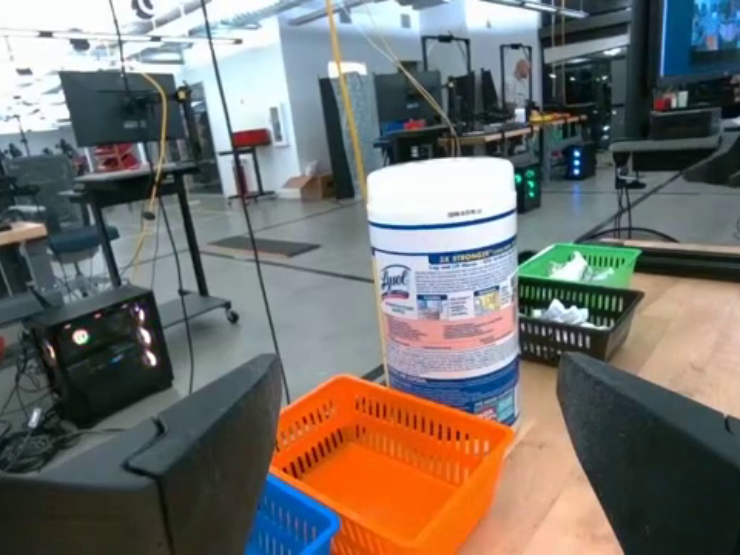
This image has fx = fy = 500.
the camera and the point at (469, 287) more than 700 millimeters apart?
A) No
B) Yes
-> A)
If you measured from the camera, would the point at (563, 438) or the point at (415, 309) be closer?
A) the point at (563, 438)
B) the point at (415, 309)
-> B)
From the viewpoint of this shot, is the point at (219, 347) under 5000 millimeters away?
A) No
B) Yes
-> B)
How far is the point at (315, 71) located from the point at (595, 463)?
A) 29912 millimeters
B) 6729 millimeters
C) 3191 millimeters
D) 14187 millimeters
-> B)
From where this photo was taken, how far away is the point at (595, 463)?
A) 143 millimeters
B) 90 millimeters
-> B)
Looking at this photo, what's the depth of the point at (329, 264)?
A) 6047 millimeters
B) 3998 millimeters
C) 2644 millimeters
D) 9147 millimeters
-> B)
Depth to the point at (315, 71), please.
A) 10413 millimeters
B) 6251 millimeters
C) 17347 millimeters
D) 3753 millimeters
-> B)
